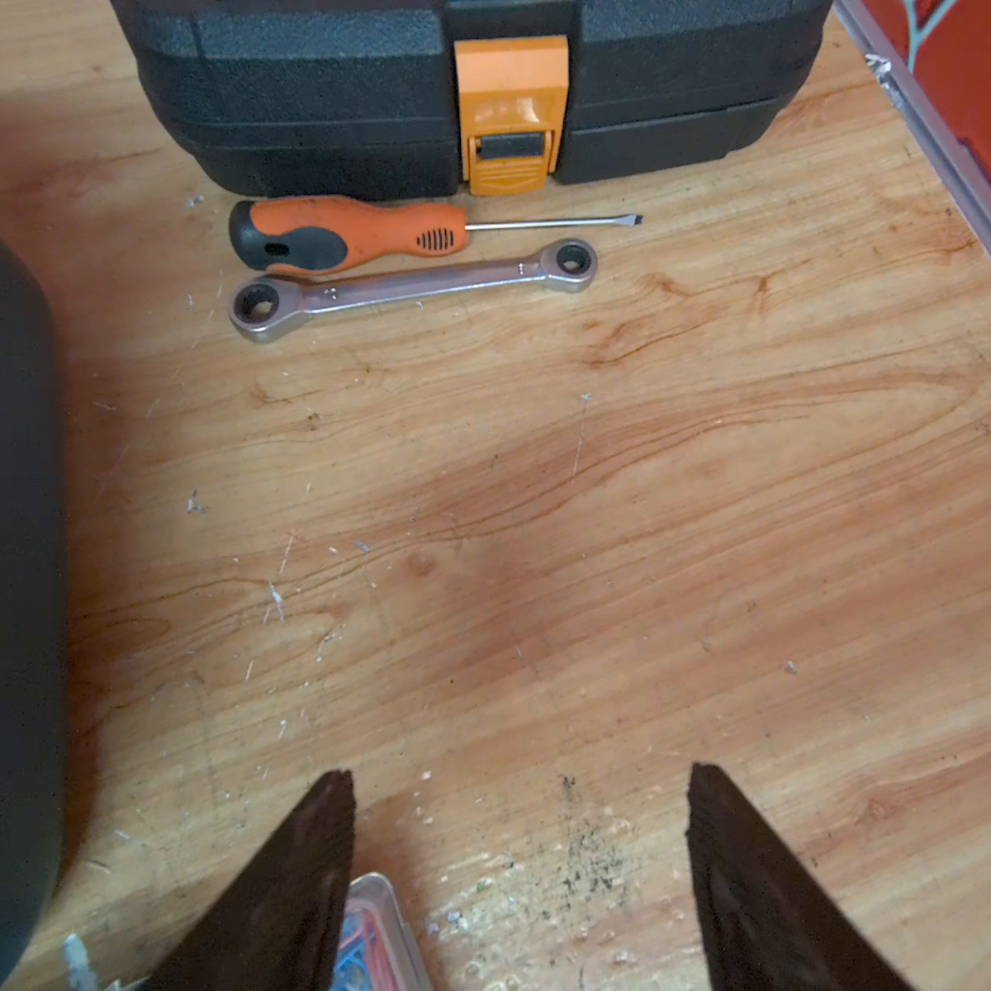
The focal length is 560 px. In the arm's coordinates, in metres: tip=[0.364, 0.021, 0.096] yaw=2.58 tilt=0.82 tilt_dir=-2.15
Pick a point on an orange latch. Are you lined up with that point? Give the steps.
Orange latch: pixel (510, 70)
Where the gripper would land if lowered vertically: (521, 758)
Error right in the image ≈ -0.007 m
Error up in the image ≈ 0.194 m
Image right, in the arm's axes = (cos(yaw), sin(yaw)) = (cos(2.58), sin(2.58)) = (-0.846, 0.533)
Image up, in the arm's axes = (-sin(yaw), cos(yaw)) = (-0.533, -0.846)
Move = error right × image right + error up × image up = -0.007 × (-0.846, 0.533) + 0.194 × (-0.533, -0.846) = (-0.097, -0.168) m
New position = tip + move = (0.364, 0.021) + (-0.097, -0.168) = (0.267, -0.147) m
Length of the move = √((-0.097)² + (-0.168)²) = 0.194 m
Lined up (within 0.02 m)? 0.194 ≥ 0.02, so no
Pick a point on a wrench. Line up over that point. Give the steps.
Wrench: pixel (273, 304)
Where the gripper would land if lowered vertically: (521, 758)
Error right in the image ≈ -0.094 m
Error up in the image ≈ 0.144 m
Image right, in the arm's axes = (cos(yaw), sin(yaw)) = (cos(2.58), sin(2.58)) = (-0.846, 0.533)
Image up, in the arm's axes = (-sin(yaw), cos(yaw)) = (-0.533, -0.846)
Move = error right × image right + error up × image up = -0.094 × (-0.846, 0.533) + 0.144 × (-0.533, -0.846) = (0.003, -0.172) m
New position = tip + move = (0.364, 0.021) + (0.003, -0.172) = (0.367, -0.151) m
Length of the move = √(0.003² + (-0.172)²) = 0.172 m
Already lined up (within 0.02 m)? 0.172 ≥ 0.02, so no
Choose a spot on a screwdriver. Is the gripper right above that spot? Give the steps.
Screwdriver: pixel (301, 235)
Where the gripper would land if lowered vertically: (521, 758)
Error right in the image ≈ -0.081 m
Error up in the image ≈ 0.159 m
Image right, in the arm's axes = (cos(yaw), sin(yaw)) = (cos(2.58), sin(2.58)) = (-0.846, 0.533)
Image up, in the arm's axes = (-sin(yaw), cos(yaw)) = (-0.533, -0.846)
Move = error right × image right + error up × image up = -0.081 × (-0.846, 0.533) + 0.159 × (-0.533, -0.846) = (-0.016, -0.178) m
New position = tip + move = (0.364, 0.021) + (-0.016, -0.178) = (0.348, -0.157) m
Length of the move = √((-0.016)² + (-0.178)²) = 0.179 m
Lined up (within 0.02 m)? 0.179 ≥ 0.02, so no
